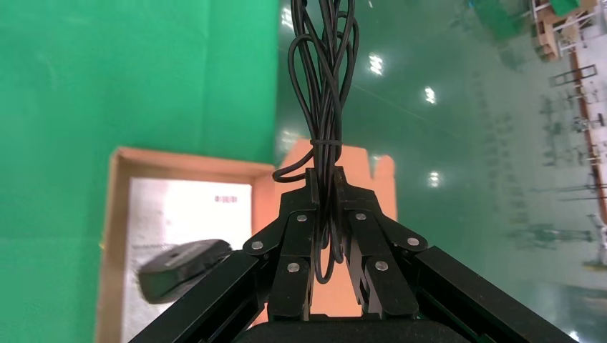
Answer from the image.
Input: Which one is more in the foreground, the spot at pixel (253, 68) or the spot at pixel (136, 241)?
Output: spot at pixel (136, 241)
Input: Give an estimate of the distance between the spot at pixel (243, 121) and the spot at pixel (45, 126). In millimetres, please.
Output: 221
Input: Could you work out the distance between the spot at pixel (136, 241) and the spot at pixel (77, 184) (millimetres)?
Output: 81
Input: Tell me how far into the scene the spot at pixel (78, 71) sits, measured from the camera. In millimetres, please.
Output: 324
